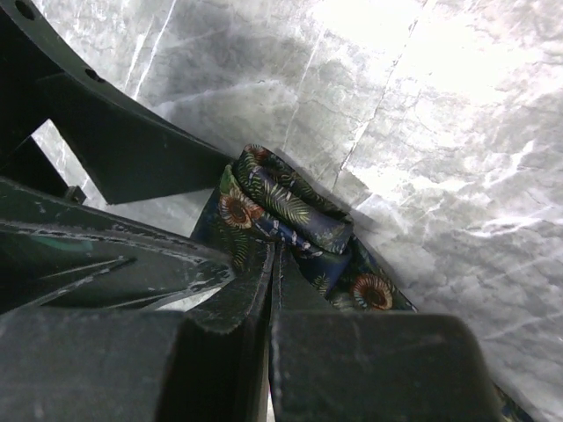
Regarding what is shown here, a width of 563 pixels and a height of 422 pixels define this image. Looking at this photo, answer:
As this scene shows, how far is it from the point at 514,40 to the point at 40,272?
172mm

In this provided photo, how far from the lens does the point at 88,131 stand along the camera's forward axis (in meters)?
0.157

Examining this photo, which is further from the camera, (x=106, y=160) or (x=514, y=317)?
(x=106, y=160)

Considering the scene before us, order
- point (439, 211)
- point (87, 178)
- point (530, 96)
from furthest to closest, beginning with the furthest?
1. point (87, 178)
2. point (439, 211)
3. point (530, 96)

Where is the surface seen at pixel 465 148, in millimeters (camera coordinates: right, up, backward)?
(64, 22, -124)

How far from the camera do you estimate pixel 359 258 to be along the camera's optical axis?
0.148 m

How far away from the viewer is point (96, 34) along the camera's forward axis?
225 millimetres

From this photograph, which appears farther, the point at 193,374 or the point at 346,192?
the point at 346,192

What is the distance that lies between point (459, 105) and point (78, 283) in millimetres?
145

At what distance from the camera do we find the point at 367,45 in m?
0.135

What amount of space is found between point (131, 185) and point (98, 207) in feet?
0.369

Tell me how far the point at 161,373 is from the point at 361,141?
0.128m

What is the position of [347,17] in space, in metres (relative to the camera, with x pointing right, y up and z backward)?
(0.023, 0.076, -0.137)

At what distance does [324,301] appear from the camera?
0.085 metres

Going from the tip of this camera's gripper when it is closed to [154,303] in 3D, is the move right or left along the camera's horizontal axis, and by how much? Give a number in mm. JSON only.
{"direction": "left", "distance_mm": 45}

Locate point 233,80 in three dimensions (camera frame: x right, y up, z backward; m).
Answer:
(-0.027, 0.065, -0.173)

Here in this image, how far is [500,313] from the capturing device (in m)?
0.129

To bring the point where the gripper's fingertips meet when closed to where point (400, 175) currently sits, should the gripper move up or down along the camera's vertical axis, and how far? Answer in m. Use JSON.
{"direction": "up", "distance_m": 0.032}

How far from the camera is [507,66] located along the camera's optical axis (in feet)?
0.369

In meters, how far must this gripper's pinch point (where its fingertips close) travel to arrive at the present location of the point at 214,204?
0.035

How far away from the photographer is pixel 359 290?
0.487ft

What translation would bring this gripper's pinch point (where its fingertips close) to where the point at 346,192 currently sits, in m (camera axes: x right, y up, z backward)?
(0.031, 0.026, -0.003)

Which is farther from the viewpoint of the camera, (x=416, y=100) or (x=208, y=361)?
(x=416, y=100)

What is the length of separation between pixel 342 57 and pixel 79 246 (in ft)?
0.392

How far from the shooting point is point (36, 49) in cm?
13.4

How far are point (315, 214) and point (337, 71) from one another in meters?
0.060

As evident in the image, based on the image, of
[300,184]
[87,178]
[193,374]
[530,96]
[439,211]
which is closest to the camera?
[193,374]
